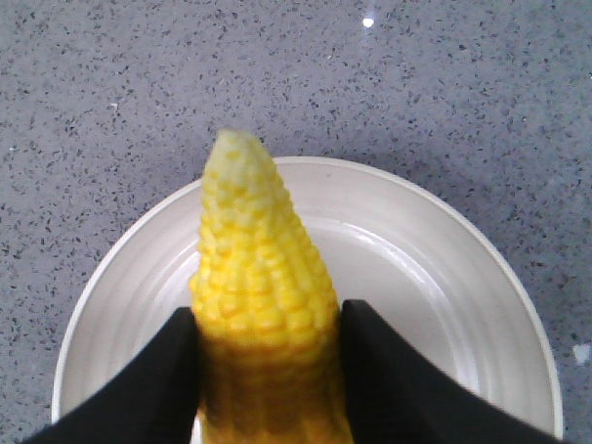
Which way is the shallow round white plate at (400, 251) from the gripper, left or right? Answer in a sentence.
To line up with the shallow round white plate at (400, 251), the gripper must shift right.

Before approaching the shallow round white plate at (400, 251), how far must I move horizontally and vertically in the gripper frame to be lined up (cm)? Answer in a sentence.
The in-plane displacement from the gripper axis to the shallow round white plate at (400, 251) amounts to 6.1cm to the right and 2.3cm down.

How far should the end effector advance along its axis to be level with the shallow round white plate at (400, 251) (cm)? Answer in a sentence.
Counting only the direction the gripper points, the shallow round white plate at (400, 251) is ahead of the jaw tips by 9.4cm.

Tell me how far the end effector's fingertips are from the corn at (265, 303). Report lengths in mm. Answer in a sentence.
Measured at the fingertips, my distance to the corn at (265, 303) is 21mm.

